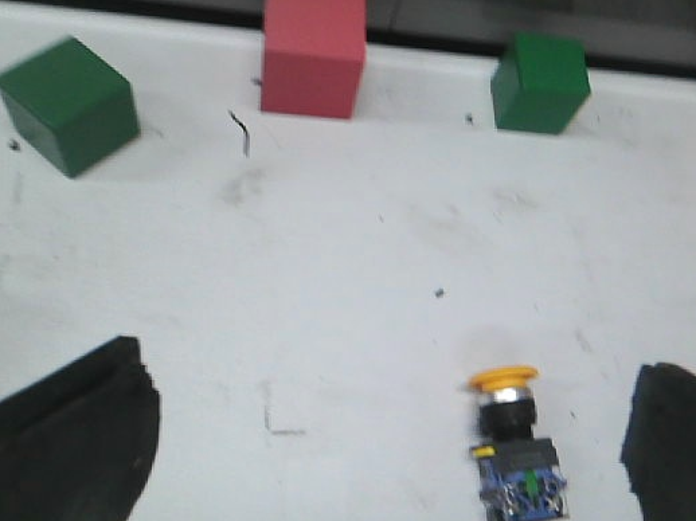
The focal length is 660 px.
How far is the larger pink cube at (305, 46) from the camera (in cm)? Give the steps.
True size ≈ 5.6 cm
Edges: (264, 45), (364, 49)
Apparent size = √((364 − 264)² + (49 − 45)²) = 100 px
Distance from the camera = focal length × true size ÷ apparent size = 660 × 5.6 ÷ 100 = 37.0 cm
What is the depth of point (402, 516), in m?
0.33
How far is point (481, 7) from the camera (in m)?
0.44
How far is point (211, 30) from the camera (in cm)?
43.8
